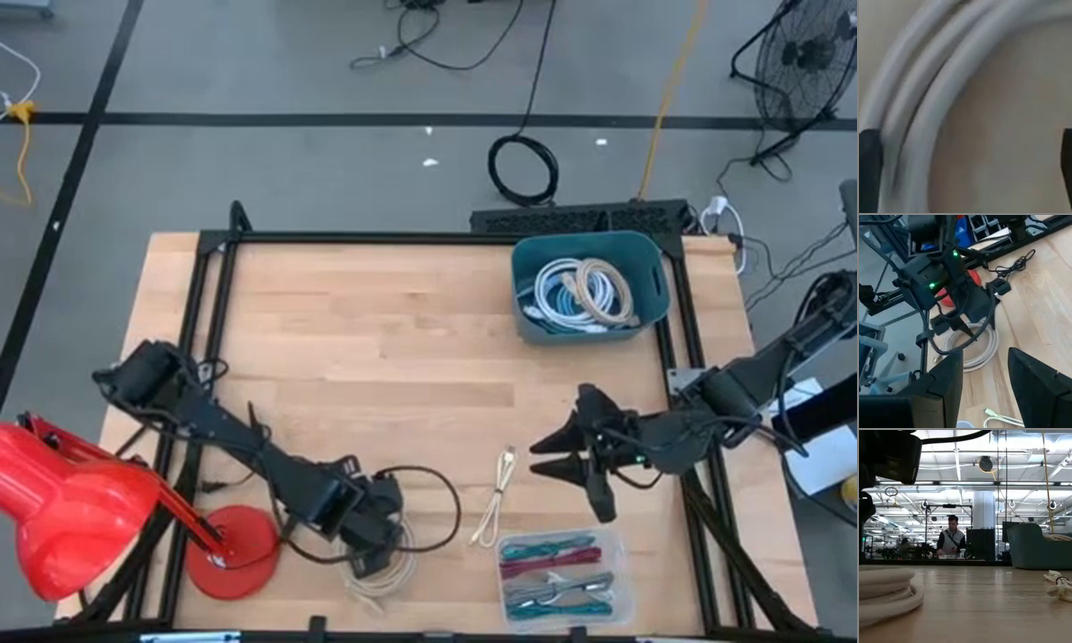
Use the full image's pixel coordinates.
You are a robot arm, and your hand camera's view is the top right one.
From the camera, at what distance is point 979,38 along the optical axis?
11.5 centimetres

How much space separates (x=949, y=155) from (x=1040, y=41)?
4.2 cm

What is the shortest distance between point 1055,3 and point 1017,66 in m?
0.020

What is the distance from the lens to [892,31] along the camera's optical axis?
119 millimetres

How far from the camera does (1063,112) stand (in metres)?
0.131

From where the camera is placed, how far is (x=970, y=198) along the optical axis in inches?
5.19

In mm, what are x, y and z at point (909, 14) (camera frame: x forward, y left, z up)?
(119, 16, 26)

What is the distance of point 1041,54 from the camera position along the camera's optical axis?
127 millimetres

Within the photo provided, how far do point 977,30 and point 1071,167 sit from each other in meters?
0.042

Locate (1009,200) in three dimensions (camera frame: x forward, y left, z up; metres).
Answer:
(0.134, -0.013, -0.027)

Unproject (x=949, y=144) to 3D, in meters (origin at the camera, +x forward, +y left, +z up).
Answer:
(0.128, 0.005, -0.011)

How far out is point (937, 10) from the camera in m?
0.116

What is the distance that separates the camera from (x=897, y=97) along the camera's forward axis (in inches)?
4.63

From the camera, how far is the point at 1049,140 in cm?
13.2

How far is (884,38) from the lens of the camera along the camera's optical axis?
4.69 inches

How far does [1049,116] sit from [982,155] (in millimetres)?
23
